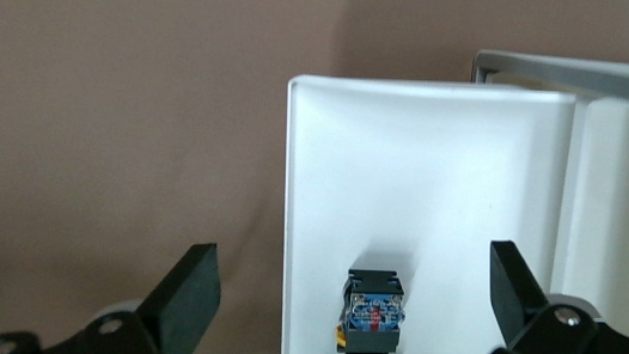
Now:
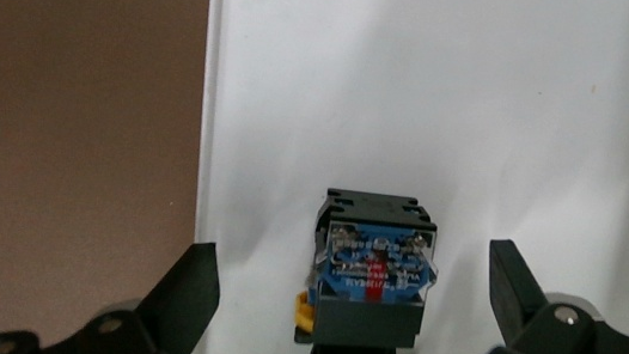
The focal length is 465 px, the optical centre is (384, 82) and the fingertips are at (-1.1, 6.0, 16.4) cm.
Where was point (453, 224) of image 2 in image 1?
[415, 288]
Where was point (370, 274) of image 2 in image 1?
[372, 317]
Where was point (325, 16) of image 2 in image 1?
[345, 184]
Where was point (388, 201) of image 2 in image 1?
[380, 276]
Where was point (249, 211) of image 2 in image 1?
[309, 285]
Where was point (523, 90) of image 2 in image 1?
[451, 211]
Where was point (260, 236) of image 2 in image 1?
[315, 298]
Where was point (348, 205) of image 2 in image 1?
[360, 281]
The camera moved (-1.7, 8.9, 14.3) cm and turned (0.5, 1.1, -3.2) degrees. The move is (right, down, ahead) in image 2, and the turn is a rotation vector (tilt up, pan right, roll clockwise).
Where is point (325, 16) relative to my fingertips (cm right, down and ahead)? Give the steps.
Match in image 1: (345, 184)
Lens distortion: small
Without the rotation = (345, 184) rotated by (-0.5, -1.1, 3.2) degrees = (330, 186)
Shift in y = 186 - 16 = 170 px
Pixels from centre = 186 - 82 = 104 px
Depth = (focal length * move down - pixels from centre * move ahead) / shift = (465 * 8.9 - 104 * 14.3) / 170 = (4138.5 - 1487.2) / 170 = 2651.3 / 170 = 15.6 cm
Right of the camera = (x - centre x) * depth / focal length = (325 - 384) * 15.6 / 465 = -2.0 cm
Down from the camera = (y - centre y) * depth / focal length = (16 - 82) * 15.6 / 465 = -2.2 cm
Offset = (right, down, depth) - fingertips = (-2.0, -2.2, 15.6) - (-1.1, 6.0, 16.4) = (-0.9, -8.2, -0.8) cm
Between the fingers? no
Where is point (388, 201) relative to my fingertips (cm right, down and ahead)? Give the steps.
Match in image 1: (380, 276)
Lens distortion: small
Without the rotation = (380, 276) rotated by (-0.5, -1.1, 3.2) degrees = (360, 280)
Shift in y = 280 - 201 = 79 px
Pixels from centre = 280 - 82 = 198 px
Depth = (focal length * move down - pixels from centre * move ahead) / shift = (465 * 8.9 - 198 * 14.3) / 79 = (4138.5 - 2831.4) / 79 = 1307.1 / 79 = 16.5 cm
Right of the camera = (x - centre x) * depth / focal length = (388 - 384) * 16.5 / 465 = 0.1 cm
Down from the camera = (y - centre y) * depth / focal length = (201 - 82) * 16.5 / 465 = 4.2 cm
Offset = (right, down, depth) - fingertips = (0.1, 4.2, 16.5) - (-1.1, 6.0, 16.4) = (1.2, -1.8, 0.1) cm
Between the fingers? maybe
